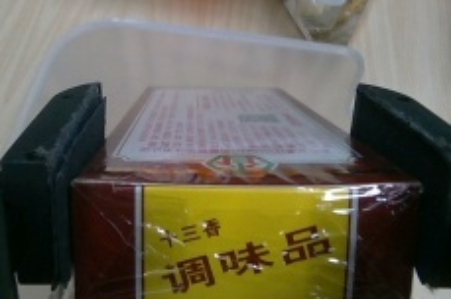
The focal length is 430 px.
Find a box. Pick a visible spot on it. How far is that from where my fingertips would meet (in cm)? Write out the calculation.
Where the fingertips would meet: pixel (227, 115), depth ≈ 11.4 cm
Box: pixel (241, 211), depth ≈ 6.8 cm
Forward = object depth - fingertip depth = 6.8 - 11.4 = -4.6 cm
Right of the fingertips ≈ -0.2 cm
Down from the fingertips ≈ 1.2 cm
Straight-line distance = √(forward² + right² + down²) = √((-4.6)² + (-0.2)² + 1.2²) = 4.8 cm
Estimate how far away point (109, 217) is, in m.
0.07
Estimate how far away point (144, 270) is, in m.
0.07
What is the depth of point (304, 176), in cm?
7.2
